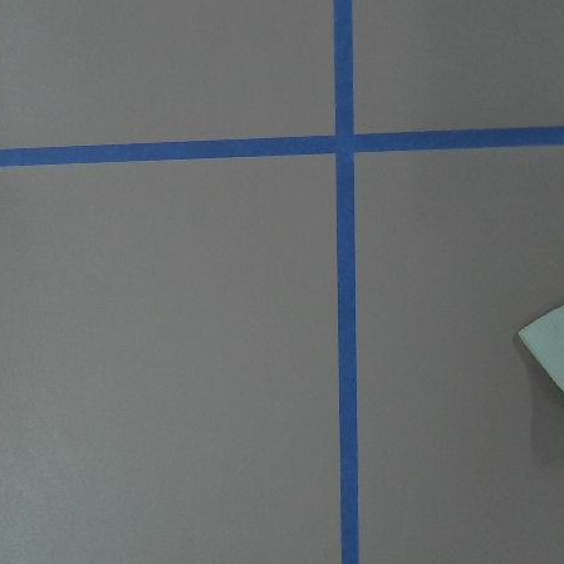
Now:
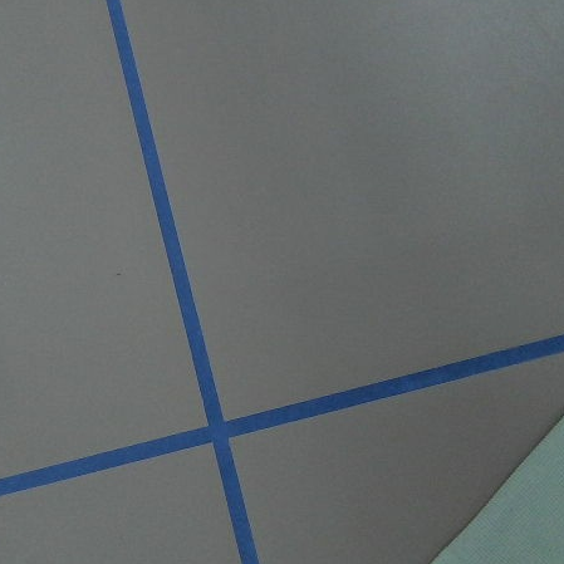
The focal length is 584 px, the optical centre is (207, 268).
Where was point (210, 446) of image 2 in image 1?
[332, 154]
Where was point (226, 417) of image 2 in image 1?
[356, 132]
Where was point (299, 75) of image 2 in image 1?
out of view
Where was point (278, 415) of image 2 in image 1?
[417, 139]
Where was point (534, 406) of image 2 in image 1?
out of view
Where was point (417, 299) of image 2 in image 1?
out of view
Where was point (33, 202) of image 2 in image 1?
out of view
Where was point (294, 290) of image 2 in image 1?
[475, 1]
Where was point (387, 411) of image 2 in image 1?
[540, 160]
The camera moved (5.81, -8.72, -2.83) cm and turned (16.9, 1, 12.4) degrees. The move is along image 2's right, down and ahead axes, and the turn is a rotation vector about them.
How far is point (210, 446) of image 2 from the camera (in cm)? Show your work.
Match in image 1: (332, 154)
Lens distortion: small
With the camera's turn undone = (332, 154) rotated by (-16.9, -1, -12.4) degrees = (311, 304)
Disparity in y = 304 - 446 = -142 px
Pixels from centre = 304 - 268 = 36 px
Depth = (focal length * move down - pixels from centre * move ahead) / disparity = (584 * (-8.72) - 36 * (-2.83)) / (-142) = (-5092.48 - (-101.88)) / (-142) = -4990.6 / (-142) = 35.1 cm
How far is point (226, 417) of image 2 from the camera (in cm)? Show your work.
Match in image 1: (356, 132)
Lens distortion: small
With the camera's turn undone = (356, 132) rotated by (-16.9, -1, -12.4) degrees = (328, 279)
Disparity in y = 279 - 417 = -138 px
Pixels from centre = 279 - 268 = 11 px
Depth = (focal length * move down - pixels from centre * move ahead) / disparity = (584 * (-8.72) - 11 * (-2.83)) / (-138) = (-5092.48 - (-31.13)) / (-138) = -5061.35 / (-138) = 36.7 cm
